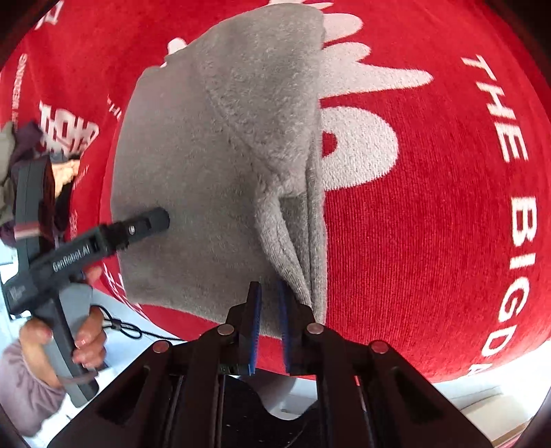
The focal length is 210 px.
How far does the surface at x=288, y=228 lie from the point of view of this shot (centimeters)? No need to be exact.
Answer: 10 cm
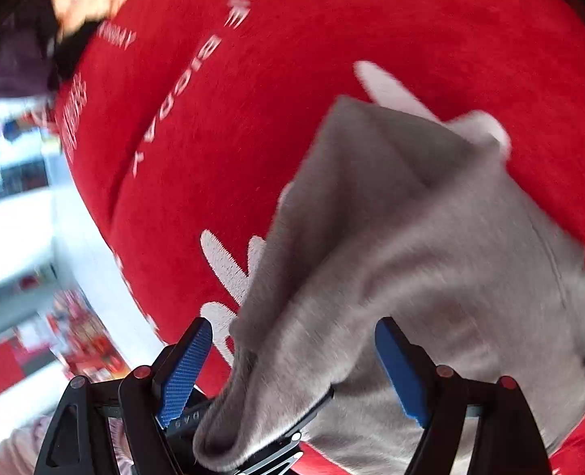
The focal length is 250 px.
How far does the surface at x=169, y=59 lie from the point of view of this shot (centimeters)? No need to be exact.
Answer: 23 cm
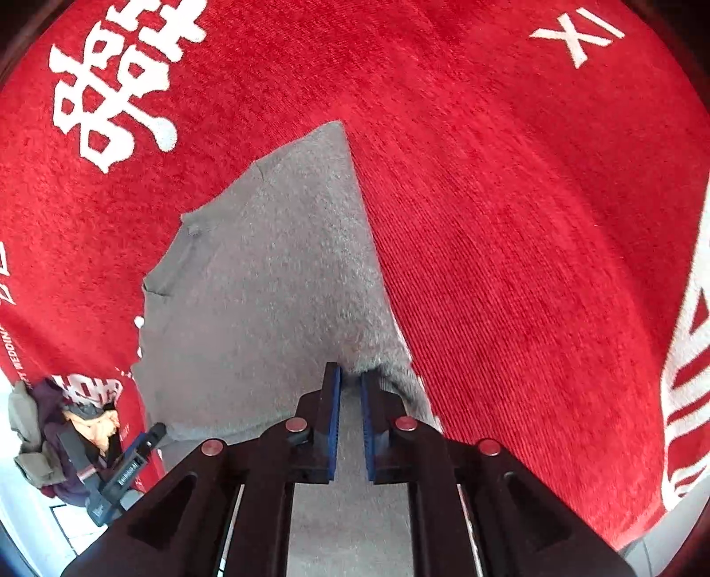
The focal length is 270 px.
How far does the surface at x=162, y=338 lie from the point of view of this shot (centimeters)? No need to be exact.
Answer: 26 cm
